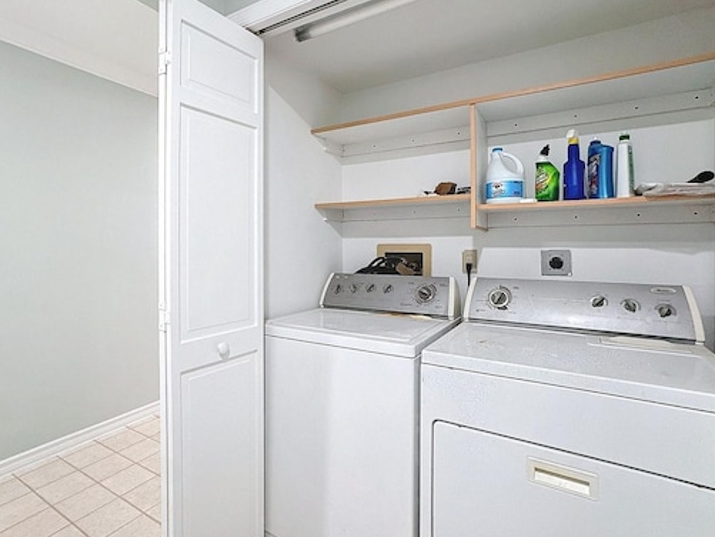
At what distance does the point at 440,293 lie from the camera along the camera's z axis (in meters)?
1.90

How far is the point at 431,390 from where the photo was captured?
136 centimetres

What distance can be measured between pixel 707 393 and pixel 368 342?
0.90 m

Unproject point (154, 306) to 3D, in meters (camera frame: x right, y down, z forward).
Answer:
(-1.61, 0.30, 3.09)

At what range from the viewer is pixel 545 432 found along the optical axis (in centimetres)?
120

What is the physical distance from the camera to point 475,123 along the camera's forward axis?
171cm

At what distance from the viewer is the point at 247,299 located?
1622mm

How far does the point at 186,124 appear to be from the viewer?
1.33m

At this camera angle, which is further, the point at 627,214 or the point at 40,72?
the point at 40,72

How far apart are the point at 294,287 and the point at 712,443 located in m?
1.57

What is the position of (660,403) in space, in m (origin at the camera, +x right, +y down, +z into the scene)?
(0.75, 0.33, 1.08)

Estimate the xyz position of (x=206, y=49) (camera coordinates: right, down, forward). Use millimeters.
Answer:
(-553, -798, 1385)

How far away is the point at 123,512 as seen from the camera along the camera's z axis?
2015 millimetres

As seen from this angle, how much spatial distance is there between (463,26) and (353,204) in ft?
3.04

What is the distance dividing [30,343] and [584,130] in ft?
10.5

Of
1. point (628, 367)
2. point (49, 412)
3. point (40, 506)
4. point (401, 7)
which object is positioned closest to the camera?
point (628, 367)

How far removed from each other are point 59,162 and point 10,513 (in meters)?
1.96

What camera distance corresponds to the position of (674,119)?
1.68 meters

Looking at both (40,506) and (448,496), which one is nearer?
(448,496)

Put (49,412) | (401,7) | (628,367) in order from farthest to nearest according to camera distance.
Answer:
(49,412) → (401,7) → (628,367)

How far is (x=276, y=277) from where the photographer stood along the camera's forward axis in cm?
192

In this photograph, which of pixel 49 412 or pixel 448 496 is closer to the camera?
pixel 448 496

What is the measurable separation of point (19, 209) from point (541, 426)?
2.84 meters
